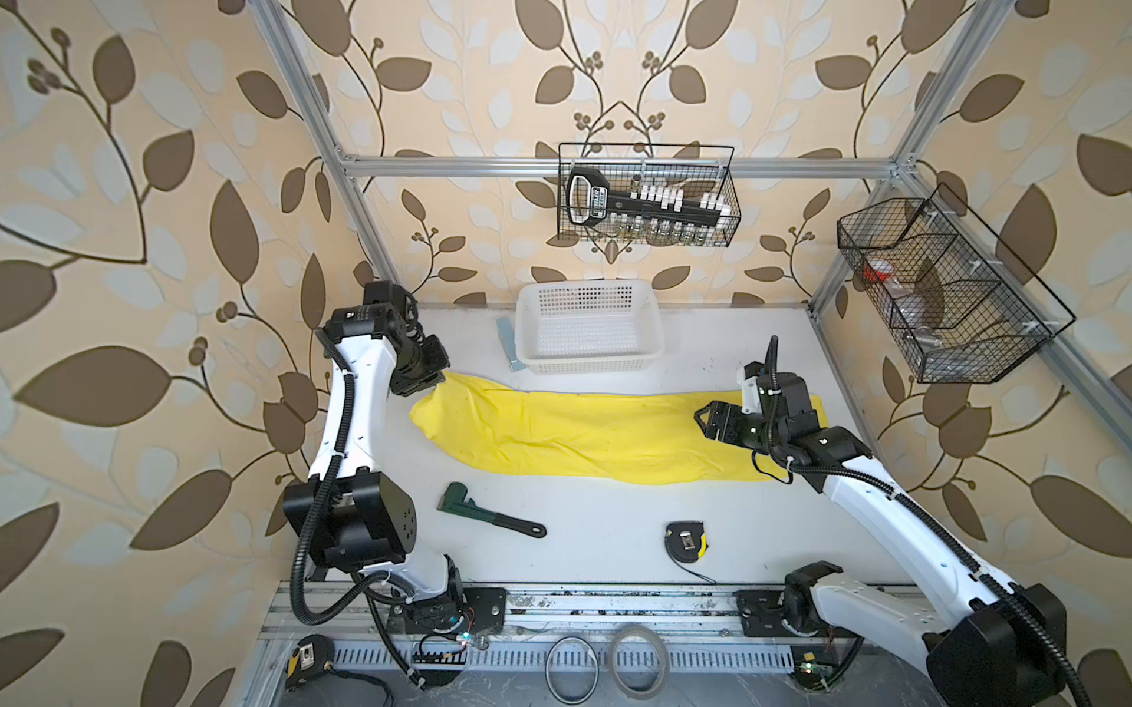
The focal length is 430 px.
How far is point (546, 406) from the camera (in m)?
1.007
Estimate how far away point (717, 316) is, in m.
1.237
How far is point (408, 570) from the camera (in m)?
0.533
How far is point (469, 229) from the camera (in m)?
1.074
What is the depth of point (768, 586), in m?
0.789
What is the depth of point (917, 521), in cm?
47.0
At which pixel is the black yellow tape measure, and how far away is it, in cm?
(687, 542), 80.4 cm
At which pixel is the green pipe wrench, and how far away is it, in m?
(456, 499), 0.867 m
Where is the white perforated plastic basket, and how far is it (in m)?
(560, 326), 1.190 m
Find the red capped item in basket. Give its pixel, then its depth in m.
(878, 270), 0.826 m
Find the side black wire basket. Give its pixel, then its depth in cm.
(933, 272), 81.7 cm
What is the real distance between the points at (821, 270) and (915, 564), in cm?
89.4
